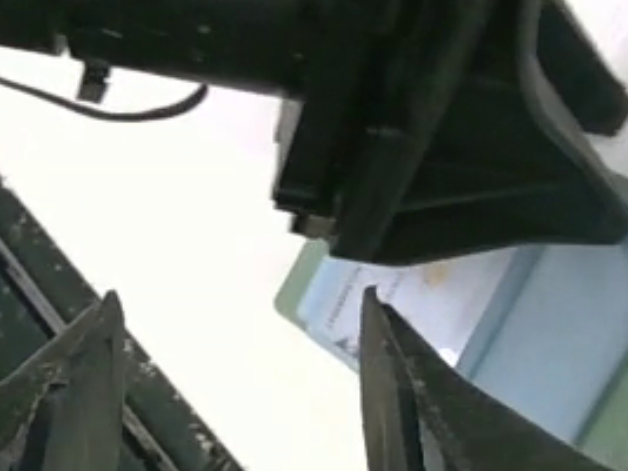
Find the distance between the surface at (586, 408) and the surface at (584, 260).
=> 4.3cm
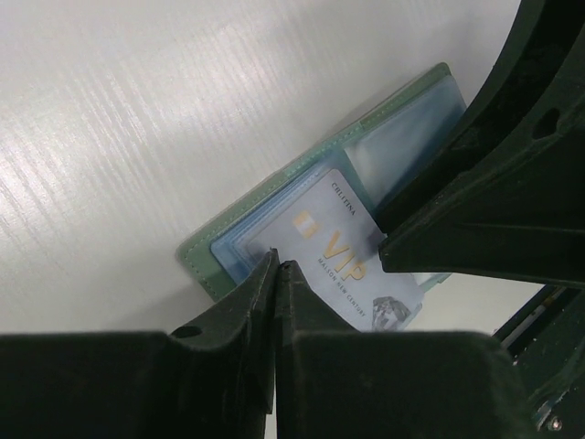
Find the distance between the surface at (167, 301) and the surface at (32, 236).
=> 5.4cm
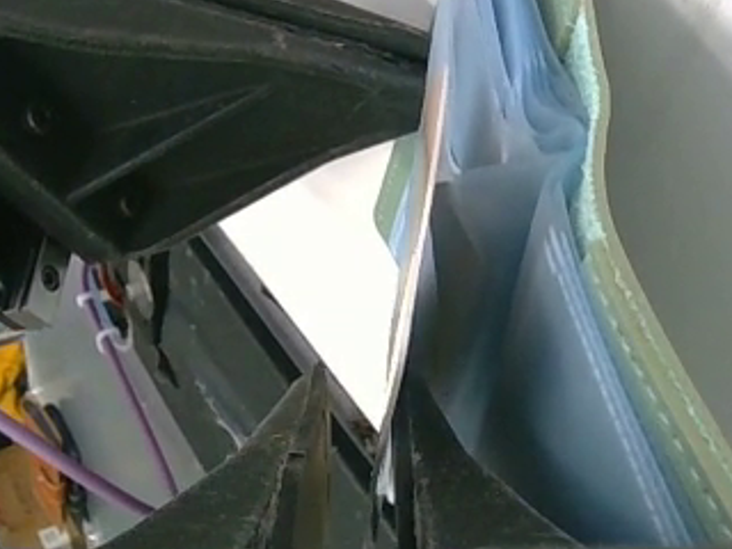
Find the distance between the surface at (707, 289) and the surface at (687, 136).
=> 2.6cm
